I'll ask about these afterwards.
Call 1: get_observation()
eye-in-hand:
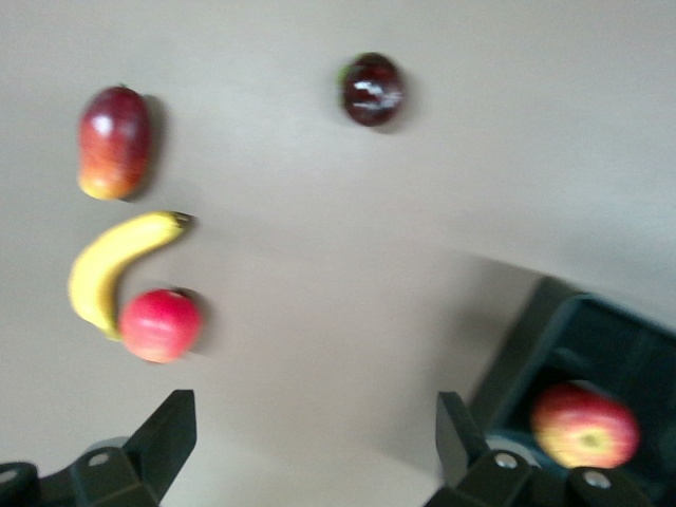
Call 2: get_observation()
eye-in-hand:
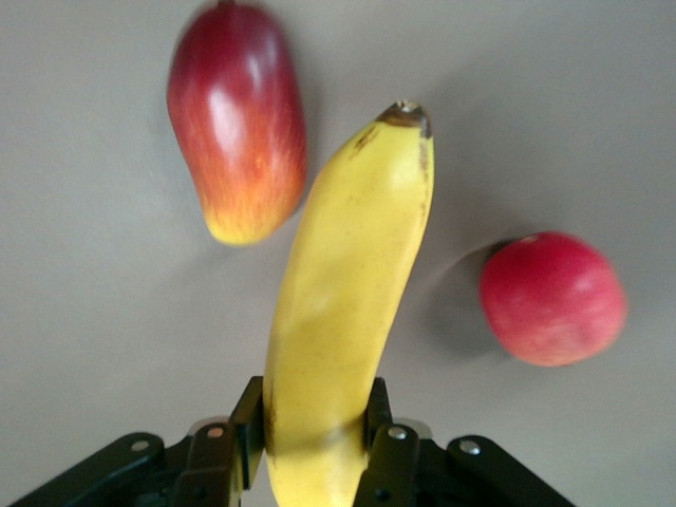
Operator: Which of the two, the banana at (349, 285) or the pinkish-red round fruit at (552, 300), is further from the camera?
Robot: That's the pinkish-red round fruit.
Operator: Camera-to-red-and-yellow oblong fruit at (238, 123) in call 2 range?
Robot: About 192 mm.
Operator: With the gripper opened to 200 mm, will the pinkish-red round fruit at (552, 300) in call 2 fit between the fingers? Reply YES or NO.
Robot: YES
